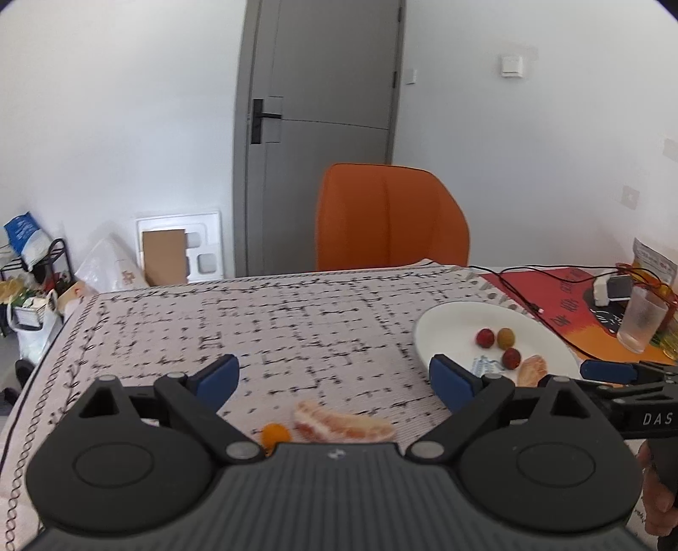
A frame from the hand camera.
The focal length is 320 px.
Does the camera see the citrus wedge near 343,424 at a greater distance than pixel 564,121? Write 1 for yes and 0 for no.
0

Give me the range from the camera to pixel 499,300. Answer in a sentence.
Its depth is about 47 cm.

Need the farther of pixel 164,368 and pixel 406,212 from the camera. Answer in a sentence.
My answer is pixel 406,212.

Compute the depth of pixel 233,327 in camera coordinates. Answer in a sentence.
The camera is 36 cm from pixel 233,327.

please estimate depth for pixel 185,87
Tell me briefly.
Roughly 120 cm.

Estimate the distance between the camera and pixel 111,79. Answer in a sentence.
That's 102 cm.

